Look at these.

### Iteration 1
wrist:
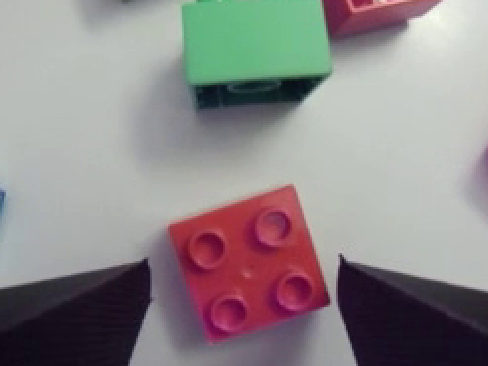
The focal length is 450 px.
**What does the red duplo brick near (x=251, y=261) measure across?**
around 32 mm


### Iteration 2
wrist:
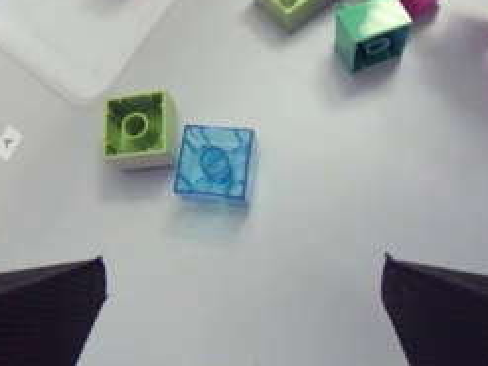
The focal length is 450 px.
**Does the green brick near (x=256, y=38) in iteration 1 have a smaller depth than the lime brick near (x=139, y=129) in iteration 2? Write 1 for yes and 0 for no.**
1

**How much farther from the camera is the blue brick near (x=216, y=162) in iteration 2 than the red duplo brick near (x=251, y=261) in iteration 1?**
92 mm

